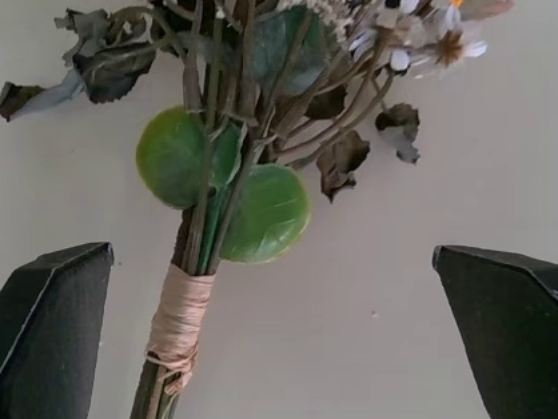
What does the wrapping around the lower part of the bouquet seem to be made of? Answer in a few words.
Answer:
Pale twine or raffia
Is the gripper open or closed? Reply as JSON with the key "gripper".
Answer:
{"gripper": "open"}
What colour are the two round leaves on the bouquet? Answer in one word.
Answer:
Green
depth of pixel (72, 218)
Measure in inches. Answer in a sentence.
Answer:
Judging by eye, pixel (72, 218) is 6.6 inches from the camera.
Which one is farther, camera-wise: pixel (24, 391) or pixel (207, 216)? Answer in a sentence.
Answer:
Between pixel (207, 216) and pixel (24, 391), the one that lies farther from the camera is pixel (207, 216).
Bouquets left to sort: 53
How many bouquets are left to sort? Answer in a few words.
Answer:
53 bouquets
What distance separates pixel (359, 279) from the camera (inches)? Answer in a sentence.
Answer:
Pixel (359, 279) sits 7.2 inches from the camera.
